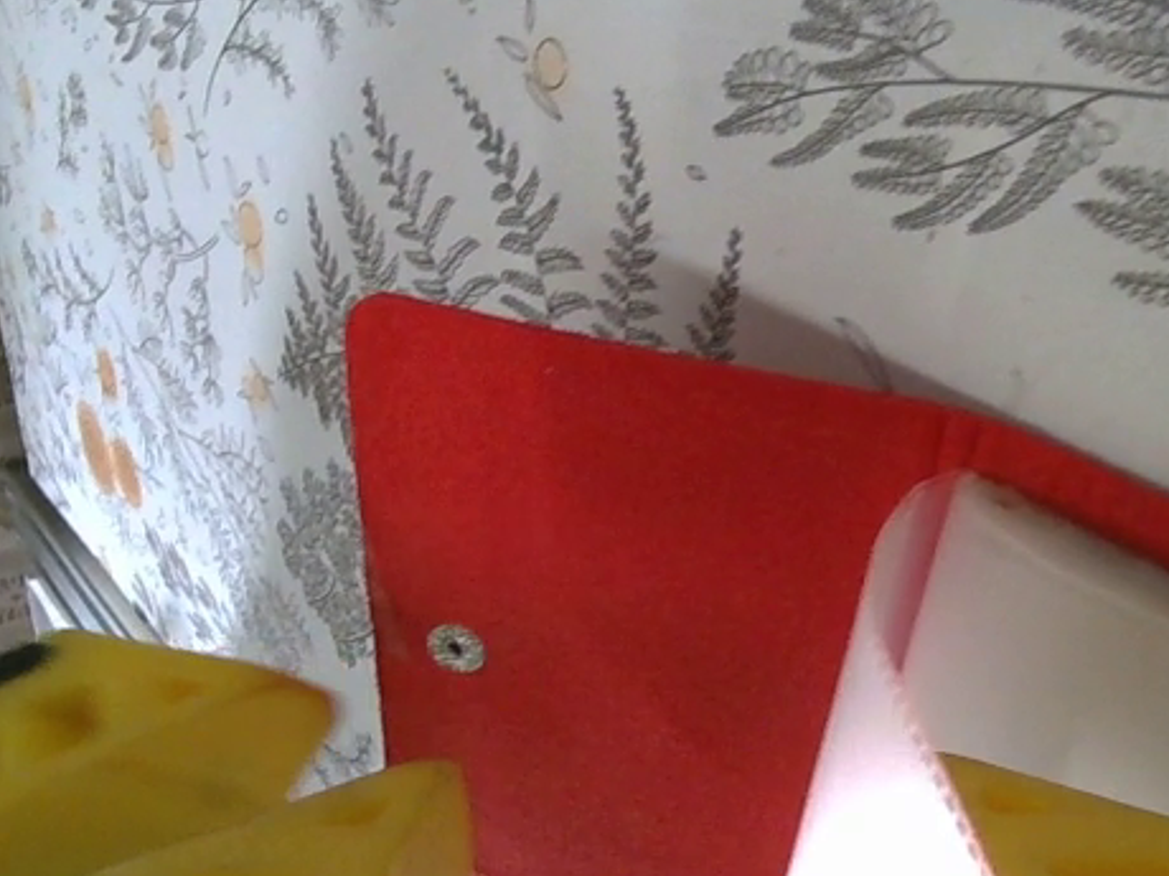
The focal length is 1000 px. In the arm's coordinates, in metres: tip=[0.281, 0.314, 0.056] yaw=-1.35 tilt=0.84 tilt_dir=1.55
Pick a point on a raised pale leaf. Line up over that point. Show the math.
Raised pale leaf: at (852, 808)
Spot straight below the gripper: (895, 675)
Gap right in the picture: about -0.005 m
Gap up in the picture: about -0.020 m
Picture right, in the arm's axes = (cos(yaw), sin(yaw)) = (cos(-1.35), sin(-1.35)) = (0.219, -0.976)
Picture up, in the arm's axes = (-sin(yaw), cos(yaw)) = (0.976, 0.219)
Move = gap right * picture right + gap up * picture up = -0.005 * (0.219, -0.976) + (-0.020) * (0.976, 0.219) = (-0.021, 0.000) m
Target = tip + move = (0.281, 0.314) + (-0.021, 0.000) = (0.260, 0.314) m
Distance to move = sqrt((-0.021)^2 + 0.000^2) = 0.021 m
Lined up before the move (within 0.02 m)? 0.021 >= 0.02, so no
